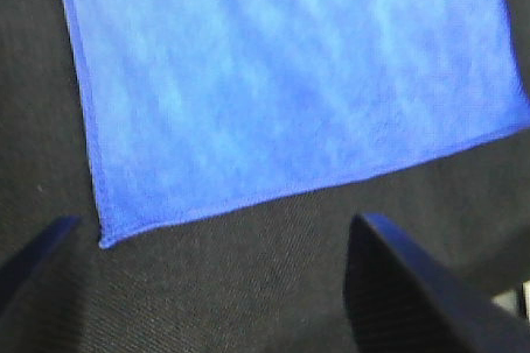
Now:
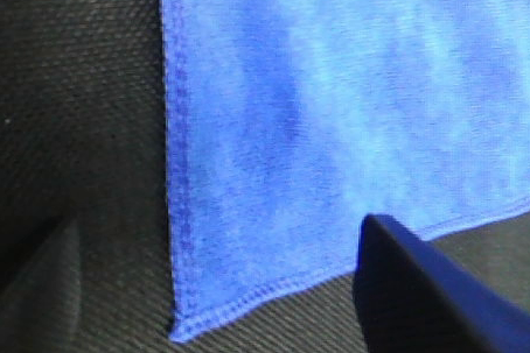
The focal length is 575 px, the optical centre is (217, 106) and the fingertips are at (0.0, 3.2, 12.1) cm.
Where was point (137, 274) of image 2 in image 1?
[78, 216]
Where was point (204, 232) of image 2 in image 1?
[114, 185]
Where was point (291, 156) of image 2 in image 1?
[165, 142]
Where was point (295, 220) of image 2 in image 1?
[173, 180]
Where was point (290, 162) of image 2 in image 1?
[164, 146]
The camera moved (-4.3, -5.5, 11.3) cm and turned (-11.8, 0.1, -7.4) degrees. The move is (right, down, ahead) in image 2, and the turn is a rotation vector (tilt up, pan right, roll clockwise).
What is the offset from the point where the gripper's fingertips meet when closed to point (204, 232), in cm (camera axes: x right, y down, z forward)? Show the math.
Same point in image 1: (114, 185)
Lens distortion: small
With the camera's turn undone = (114, 185) rotated by (11.8, -0.1, 7.4) degrees = (112, 52)
Shift in y = 52 - 232 = -180 px
Pixels from centre = 52 - 106 = -54 px
Depth = (focal length * move down - pixels from centre * move ahead) / shift = (575 * (-5.5) - (-54) * 11.3) / (-180) = (-3162.5 - (-610.2)) / (-180) = -2552.3 / (-180) = 14.2 cm
Right of the camera = (x - centre x) * depth / focal length = (204 - 217) * 14.2 / 575 = -0.3 cm
Down from the camera = (y - centre y) * depth / focal length = (232 - 106) * 14.2 / 575 = 3.1 cm
Offset = (right, down, depth) - fingertips = (-0.3, 3.1, 14.2) - (0.0, 3.2, 12.1) = (-0.3, -0.1, 2.1) cm
Between the fingers? no
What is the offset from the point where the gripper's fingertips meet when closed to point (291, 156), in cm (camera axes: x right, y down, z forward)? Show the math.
Same point in image 1: (165, 142)
Lens distortion: small
With the camera's turn undone = (165, 142) rotated by (11.8, -0.1, 7.4) degrees = (167, 16)
Shift in y = 16 - 156 = -140 px
Pixels from centre = 16 - 106 = -90 px
Depth = (focal length * move down - pixels from centre * move ahead) / shift = (575 * (-5.5) - (-90) * 11.3) / (-140) = (-3162.5 - (-1017)) / (-140) = -2145.5 / (-140) = 15.3 cm
Right of the camera = (x - centre x) * depth / focal length = (291 - 217) * 15.3 / 575 = 2.0 cm
Down from the camera = (y - centre y) * depth / focal length = (156 - 106) * 15.3 / 575 = 1.3 cm
Offset = (right, down, depth) - fingertips = (2.0, 1.3, 15.3) - (0.0, 3.2, 12.1) = (2.0, -1.9, 3.2) cm
Between the fingers? no
